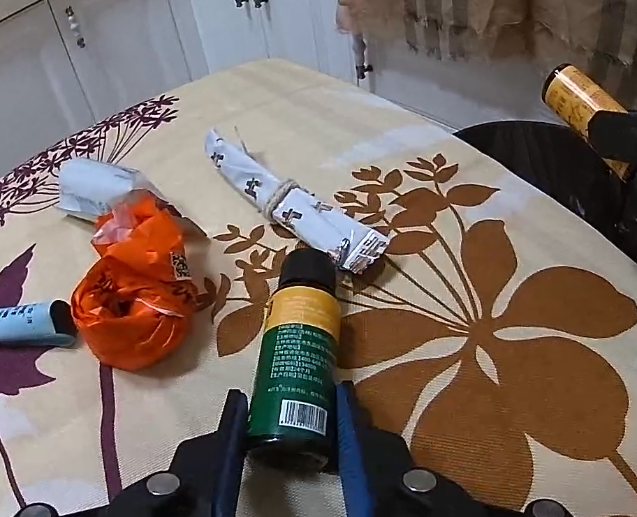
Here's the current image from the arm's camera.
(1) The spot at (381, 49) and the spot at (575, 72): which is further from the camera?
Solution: spot at (381, 49)
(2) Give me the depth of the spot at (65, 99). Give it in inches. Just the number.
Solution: 35
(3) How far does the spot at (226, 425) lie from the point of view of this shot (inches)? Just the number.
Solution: 4
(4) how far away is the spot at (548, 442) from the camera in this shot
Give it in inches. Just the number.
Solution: 4
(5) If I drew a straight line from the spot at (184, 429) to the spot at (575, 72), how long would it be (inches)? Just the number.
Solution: 8
